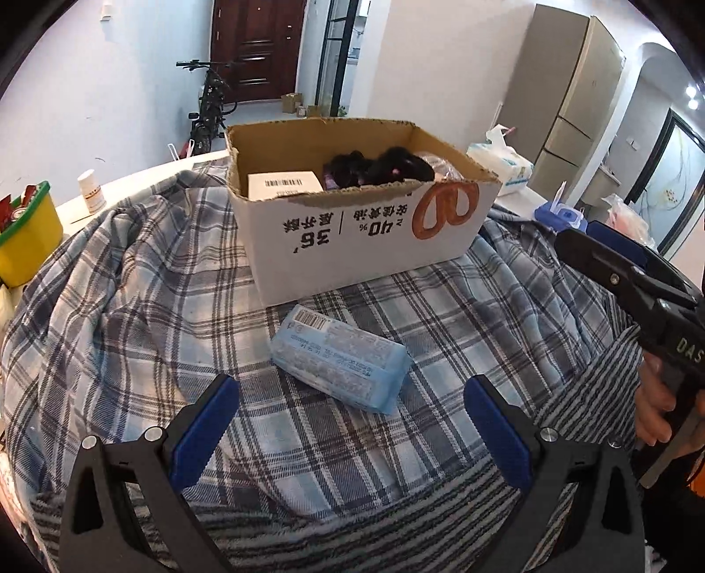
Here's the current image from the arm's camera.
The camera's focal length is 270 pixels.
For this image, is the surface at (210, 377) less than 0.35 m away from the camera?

Yes.

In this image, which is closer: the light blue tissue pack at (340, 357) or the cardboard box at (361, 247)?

light blue tissue pack

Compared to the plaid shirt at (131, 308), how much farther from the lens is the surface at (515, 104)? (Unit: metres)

1.028

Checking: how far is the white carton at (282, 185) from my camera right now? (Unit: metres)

0.168

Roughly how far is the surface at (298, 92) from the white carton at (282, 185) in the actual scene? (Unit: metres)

3.787

